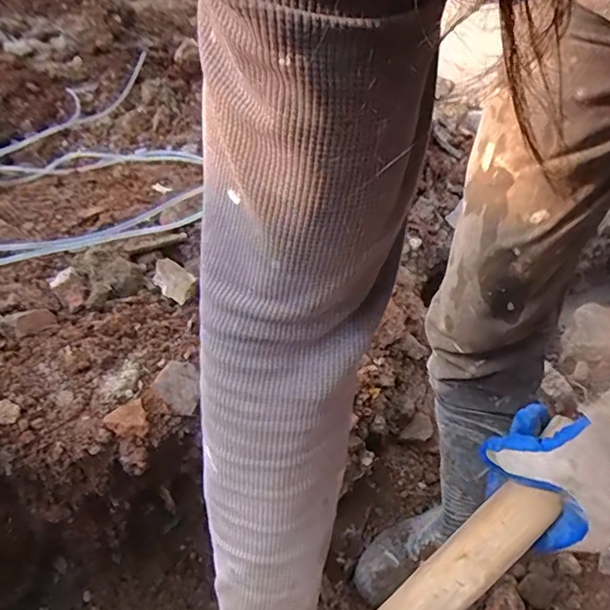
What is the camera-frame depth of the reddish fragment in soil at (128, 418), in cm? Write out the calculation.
Edges: (102, 421), (148, 421)
Actual span across the line of sight: about 5.2 cm
Span in pixels = 148 - 102 = 46 px
Focal length: about 530 px
Distance = focal length * actual span / span in pixels = 530 * 5.2 / 46 = 59.9 cm
